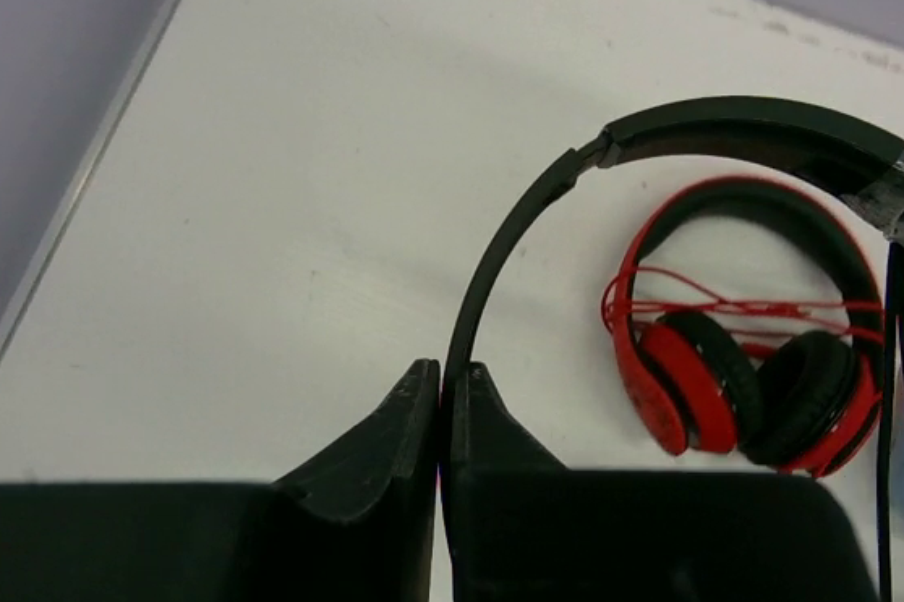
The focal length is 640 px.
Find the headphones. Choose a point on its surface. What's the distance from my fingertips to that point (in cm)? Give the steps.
Where the fingertips would meet: at (447, 374), depth ≈ 14.9 cm
Headphones: at (801, 413), depth ≈ 33.7 cm
Ahead = object depth - fingertip depth = 33.7 - 14.9 = 18.8 cm
Right of the fingertips ≈ 18.2 cm
Down from the fingertips ≈ 4.2 cm
Total distance = √(ahead² + right² + down²) = √(18.8² + 18.2² + 4.2²) = 26.5 cm
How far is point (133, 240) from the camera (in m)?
0.442
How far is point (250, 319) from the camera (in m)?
0.432
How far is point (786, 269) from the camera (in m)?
0.426
